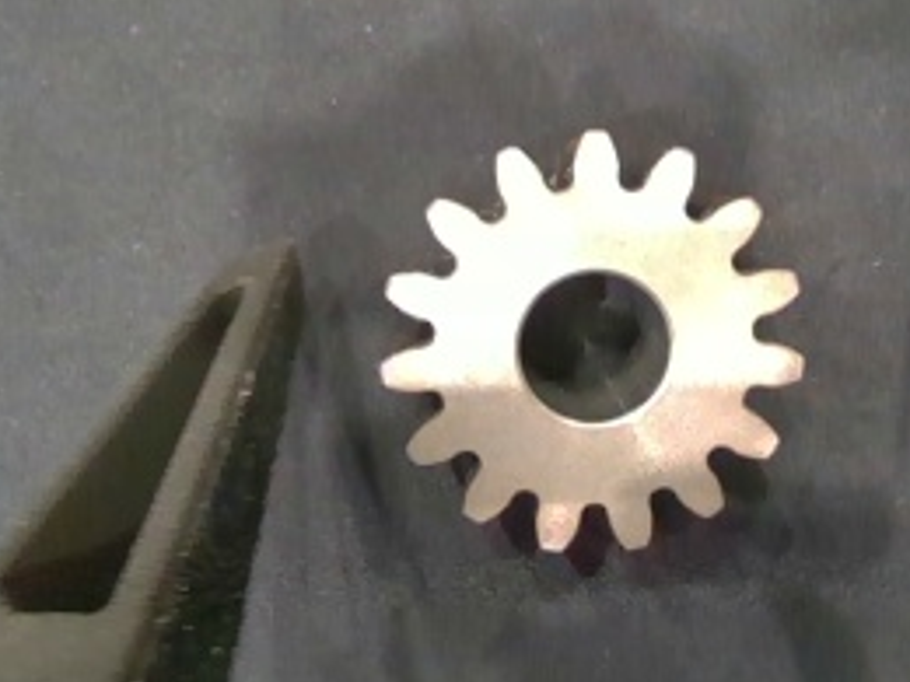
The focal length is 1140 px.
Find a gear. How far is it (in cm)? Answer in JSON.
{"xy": [593, 358], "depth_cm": 13.3}
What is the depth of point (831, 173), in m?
0.14
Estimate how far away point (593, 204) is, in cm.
11.6
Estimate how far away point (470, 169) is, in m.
0.13
